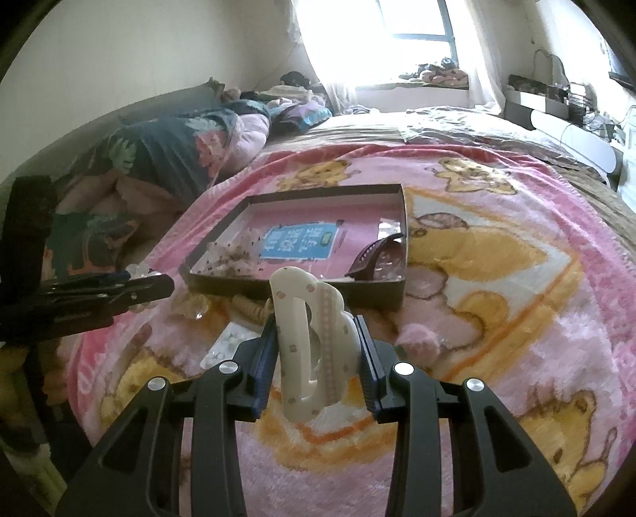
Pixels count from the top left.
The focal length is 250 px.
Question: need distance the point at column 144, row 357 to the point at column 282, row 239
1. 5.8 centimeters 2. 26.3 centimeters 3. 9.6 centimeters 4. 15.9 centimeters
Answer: 2

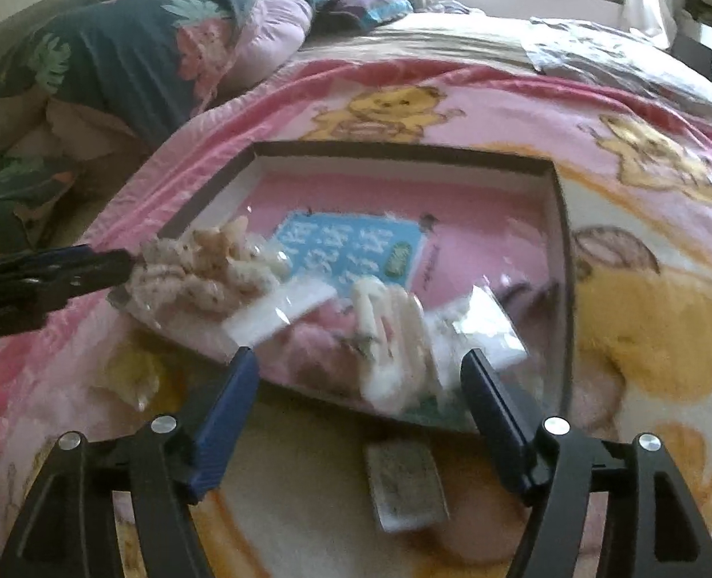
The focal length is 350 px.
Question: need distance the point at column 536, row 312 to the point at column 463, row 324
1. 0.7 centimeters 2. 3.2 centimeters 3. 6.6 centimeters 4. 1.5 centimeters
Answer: 3

